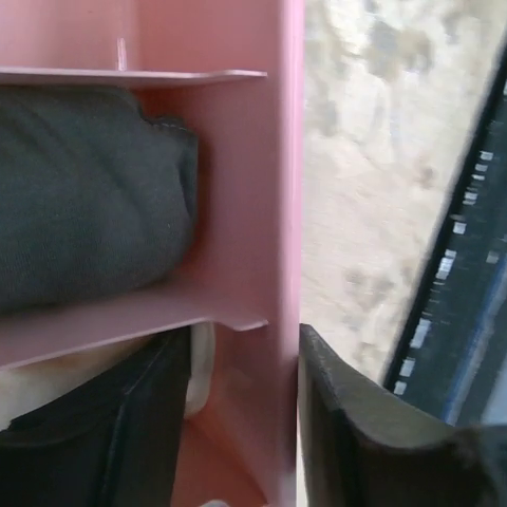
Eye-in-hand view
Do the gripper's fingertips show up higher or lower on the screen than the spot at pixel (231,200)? lower
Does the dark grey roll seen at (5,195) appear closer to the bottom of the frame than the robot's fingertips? no
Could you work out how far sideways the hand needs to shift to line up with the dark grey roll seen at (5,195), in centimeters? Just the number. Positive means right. -4.6
